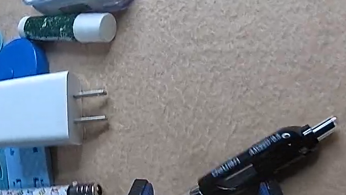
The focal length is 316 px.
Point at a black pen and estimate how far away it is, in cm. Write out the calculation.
Position in the image: (254, 160)
Opposite edges: (232, 157), (251, 189)
Size in pixels = sqrt((251 - 232)^2 + (189 - 157)^2) = 37 px
True size: about 1.5 cm
Distance = focal length * true size / size in pixels = 316 * 1.5 / 37 = 12.8 cm
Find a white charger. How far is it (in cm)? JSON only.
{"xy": [34, 114], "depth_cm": 13.5}
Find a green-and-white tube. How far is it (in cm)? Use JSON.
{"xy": [67, 28], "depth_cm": 15.4}
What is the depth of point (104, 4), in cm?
15.4
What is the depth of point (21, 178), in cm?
15.8
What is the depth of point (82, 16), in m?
0.151
